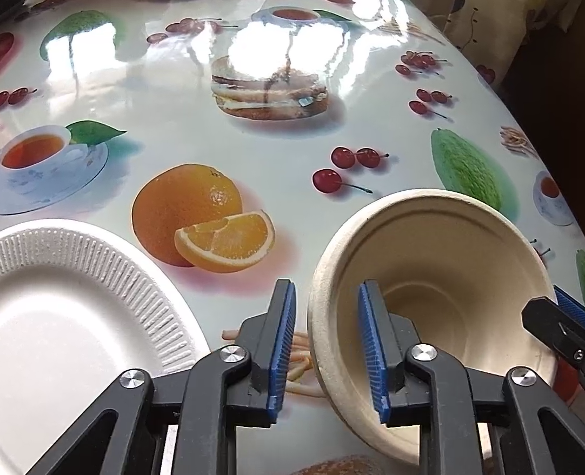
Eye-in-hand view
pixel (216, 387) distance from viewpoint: 70 mm
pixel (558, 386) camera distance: 184 mm
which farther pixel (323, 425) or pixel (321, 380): pixel (323, 425)
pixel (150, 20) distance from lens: 244 mm
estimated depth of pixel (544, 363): 121 mm
